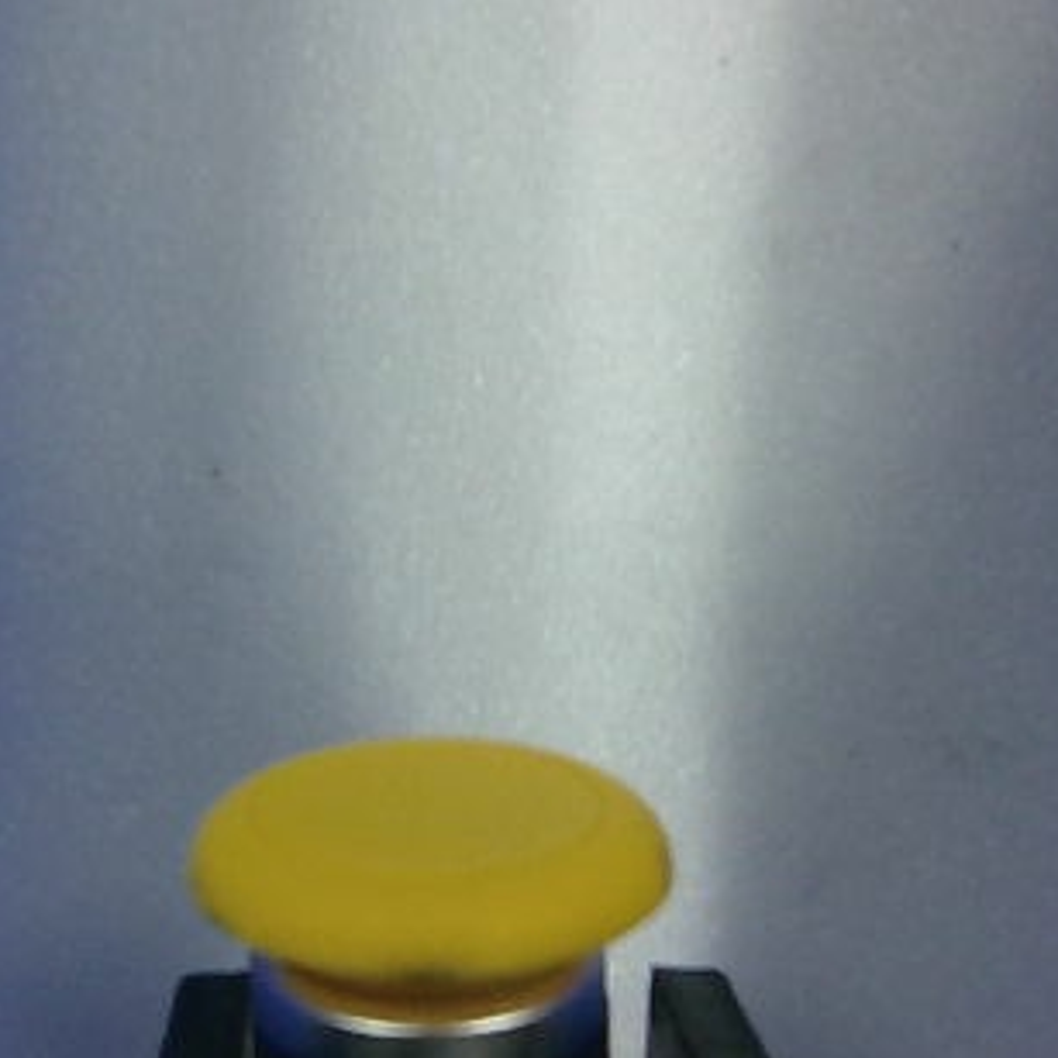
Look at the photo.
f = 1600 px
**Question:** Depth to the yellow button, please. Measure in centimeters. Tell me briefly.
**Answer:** 13.9 cm.

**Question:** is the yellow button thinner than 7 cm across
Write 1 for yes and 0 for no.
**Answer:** 1

